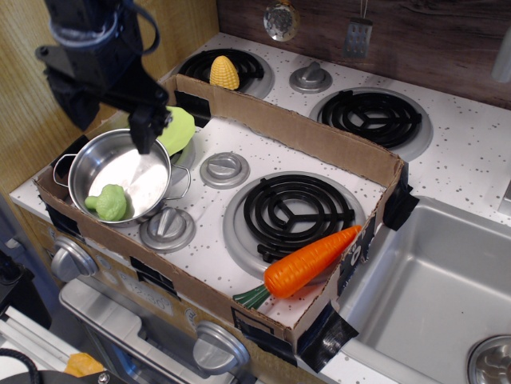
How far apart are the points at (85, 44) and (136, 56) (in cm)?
5.8
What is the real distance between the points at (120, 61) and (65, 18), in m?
0.05
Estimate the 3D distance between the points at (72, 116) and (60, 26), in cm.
9.8
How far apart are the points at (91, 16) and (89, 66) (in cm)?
4.3
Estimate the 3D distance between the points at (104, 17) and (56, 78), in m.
0.08
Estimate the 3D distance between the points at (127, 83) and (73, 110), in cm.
6.2
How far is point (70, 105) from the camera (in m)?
0.36
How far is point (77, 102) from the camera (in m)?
0.36
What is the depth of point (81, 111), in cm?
37.3
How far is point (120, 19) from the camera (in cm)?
30.2
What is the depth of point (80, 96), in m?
0.36
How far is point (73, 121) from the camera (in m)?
0.38
